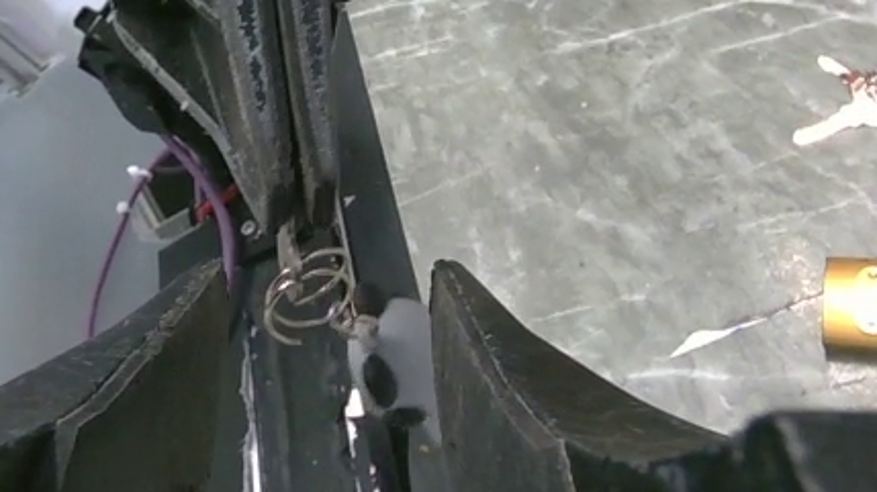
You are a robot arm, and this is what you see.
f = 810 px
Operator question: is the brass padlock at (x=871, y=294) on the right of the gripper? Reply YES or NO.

YES.

